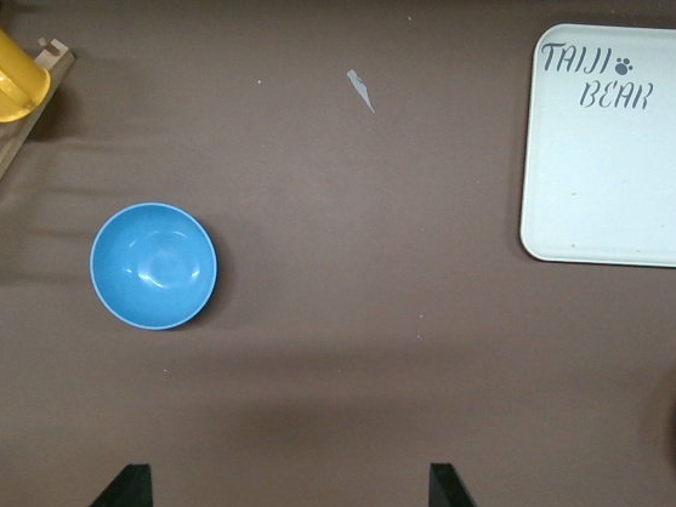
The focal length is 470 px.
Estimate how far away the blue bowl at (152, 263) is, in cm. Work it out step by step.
Physical size: about 13.6 cm
Edges: (153, 203), (153, 329)
Apparent size = 329 - 203 = 126 px
Distance from the camera = focal length * physical size / apparent size = 470 * 13.6 / 126 = 50.7 cm
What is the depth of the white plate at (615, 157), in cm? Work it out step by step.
Physical size: about 26.6 cm
Edges: (612, 262), (624, 28)
Apparent size = sqrt((624 - 612)^2 + (262 - 28)^2) = 234 px
Distance from the camera = focal length * physical size / apparent size = 470 * 26.6 / 234 = 53.4 cm
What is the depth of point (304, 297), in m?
0.553
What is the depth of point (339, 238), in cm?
54.8
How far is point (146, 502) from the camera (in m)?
0.147
